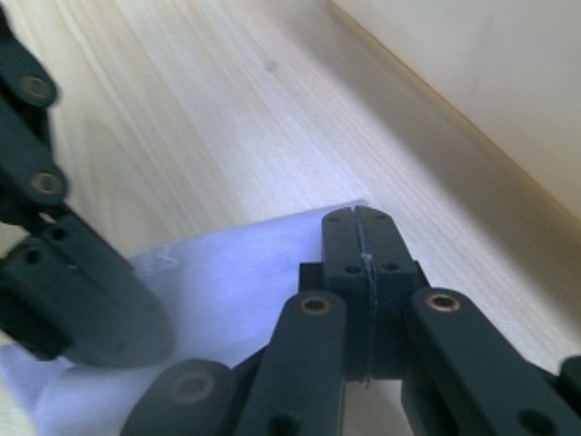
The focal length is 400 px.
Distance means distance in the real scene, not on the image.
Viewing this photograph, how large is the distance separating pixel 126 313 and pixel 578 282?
12.2 centimetres

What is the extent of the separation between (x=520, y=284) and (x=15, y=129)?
0.135 m

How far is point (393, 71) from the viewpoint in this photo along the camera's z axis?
16.1 cm

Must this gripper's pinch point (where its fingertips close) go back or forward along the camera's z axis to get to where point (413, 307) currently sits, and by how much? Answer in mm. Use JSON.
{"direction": "back", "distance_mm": 46}

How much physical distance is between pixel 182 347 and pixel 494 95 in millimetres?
116

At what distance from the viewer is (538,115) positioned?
10.7cm

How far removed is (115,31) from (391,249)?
7.76 inches

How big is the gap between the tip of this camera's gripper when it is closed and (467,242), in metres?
0.042

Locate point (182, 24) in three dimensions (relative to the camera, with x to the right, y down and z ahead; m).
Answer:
(-0.053, -0.097, 0.200)

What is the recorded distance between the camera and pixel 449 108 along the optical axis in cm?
14.8

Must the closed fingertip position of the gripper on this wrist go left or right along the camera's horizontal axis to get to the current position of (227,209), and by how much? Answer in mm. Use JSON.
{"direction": "left", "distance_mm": 40}

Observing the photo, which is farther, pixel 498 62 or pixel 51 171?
pixel 498 62

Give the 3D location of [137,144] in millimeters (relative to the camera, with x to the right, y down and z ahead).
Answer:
(-63, -31, 169)

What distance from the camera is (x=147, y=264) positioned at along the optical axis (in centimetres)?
9.8

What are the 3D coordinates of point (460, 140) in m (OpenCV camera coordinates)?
(0.062, -0.028, 0.140)

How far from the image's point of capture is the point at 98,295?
83 mm

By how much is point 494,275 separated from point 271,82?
4.62 inches

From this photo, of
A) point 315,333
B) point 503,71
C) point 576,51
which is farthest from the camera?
point 503,71

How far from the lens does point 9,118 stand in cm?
8.5

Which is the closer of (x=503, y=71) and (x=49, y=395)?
(x=49, y=395)

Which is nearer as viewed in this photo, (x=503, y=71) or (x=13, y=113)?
(x=13, y=113)

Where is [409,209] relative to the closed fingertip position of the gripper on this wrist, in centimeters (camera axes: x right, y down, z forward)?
(2.4, -0.9, 2.1)

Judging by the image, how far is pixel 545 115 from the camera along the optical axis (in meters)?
0.104

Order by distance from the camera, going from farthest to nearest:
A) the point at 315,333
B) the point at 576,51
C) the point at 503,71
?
the point at 503,71, the point at 576,51, the point at 315,333

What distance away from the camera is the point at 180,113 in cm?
17.3

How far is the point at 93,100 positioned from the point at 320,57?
0.105 meters

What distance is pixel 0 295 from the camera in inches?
3.18
